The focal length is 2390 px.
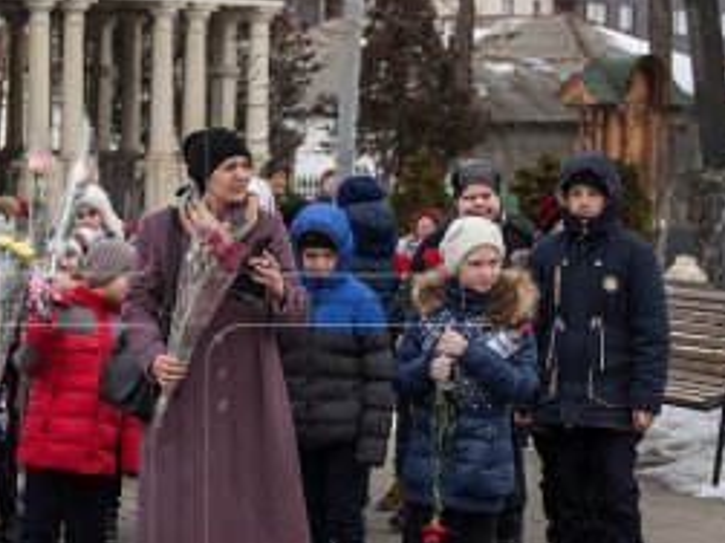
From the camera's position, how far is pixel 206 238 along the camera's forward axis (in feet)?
28.0

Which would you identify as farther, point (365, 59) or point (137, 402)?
point (365, 59)

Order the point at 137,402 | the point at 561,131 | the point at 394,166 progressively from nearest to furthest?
the point at 137,402, the point at 394,166, the point at 561,131

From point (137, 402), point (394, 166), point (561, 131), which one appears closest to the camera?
point (137, 402)

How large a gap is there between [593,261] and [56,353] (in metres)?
2.25

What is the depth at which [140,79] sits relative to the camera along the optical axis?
5439 cm

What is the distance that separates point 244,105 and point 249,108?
15 cm

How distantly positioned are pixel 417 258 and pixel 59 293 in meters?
3.63

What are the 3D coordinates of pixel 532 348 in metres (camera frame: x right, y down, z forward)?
(0.64, 0.29, 9.02)

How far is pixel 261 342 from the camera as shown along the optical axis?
884 centimetres

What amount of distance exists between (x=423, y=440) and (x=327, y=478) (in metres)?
0.61

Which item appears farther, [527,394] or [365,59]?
[365,59]

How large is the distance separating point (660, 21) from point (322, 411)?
17.2m

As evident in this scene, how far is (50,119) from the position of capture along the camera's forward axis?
50.1m

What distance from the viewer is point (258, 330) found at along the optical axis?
880cm

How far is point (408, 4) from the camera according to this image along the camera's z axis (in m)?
53.2

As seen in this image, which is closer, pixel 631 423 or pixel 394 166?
pixel 631 423

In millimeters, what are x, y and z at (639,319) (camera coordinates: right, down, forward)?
(1112, 193, 9718)

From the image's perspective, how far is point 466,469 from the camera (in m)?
8.87

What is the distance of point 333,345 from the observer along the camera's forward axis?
930 cm

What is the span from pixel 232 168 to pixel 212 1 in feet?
144

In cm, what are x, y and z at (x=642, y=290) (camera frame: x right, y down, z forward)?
(113, 8, 978)

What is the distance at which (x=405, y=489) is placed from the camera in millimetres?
9107
